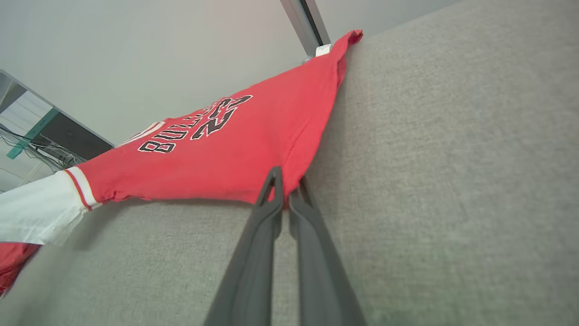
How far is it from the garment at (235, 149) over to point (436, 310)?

16.0 centimeters

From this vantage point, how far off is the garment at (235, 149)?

18.6 centimeters

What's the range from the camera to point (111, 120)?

83.8 centimeters

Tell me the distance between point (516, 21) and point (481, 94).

8.6 centimeters

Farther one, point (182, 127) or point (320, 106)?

Point (182, 127)

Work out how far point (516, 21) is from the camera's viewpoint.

15.4 centimeters

